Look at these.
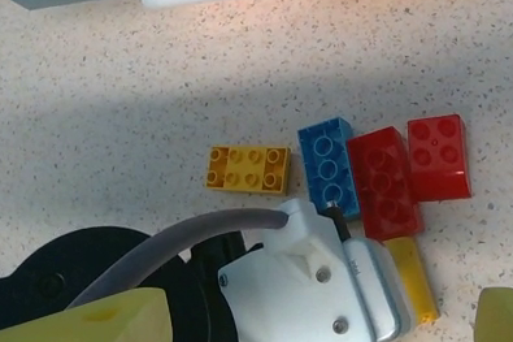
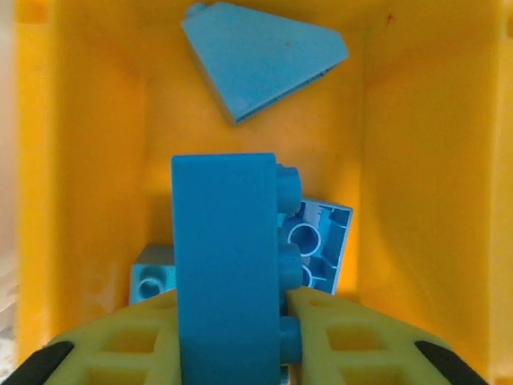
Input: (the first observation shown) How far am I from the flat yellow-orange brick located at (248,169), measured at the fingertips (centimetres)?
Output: approximately 26.4cm
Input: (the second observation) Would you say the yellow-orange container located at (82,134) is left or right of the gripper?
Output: left
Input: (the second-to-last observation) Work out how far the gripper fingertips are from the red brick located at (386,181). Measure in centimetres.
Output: approximately 22.0cm
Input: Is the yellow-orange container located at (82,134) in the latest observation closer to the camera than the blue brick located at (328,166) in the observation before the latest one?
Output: yes
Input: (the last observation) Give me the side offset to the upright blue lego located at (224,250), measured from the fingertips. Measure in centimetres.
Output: left: 0.3cm
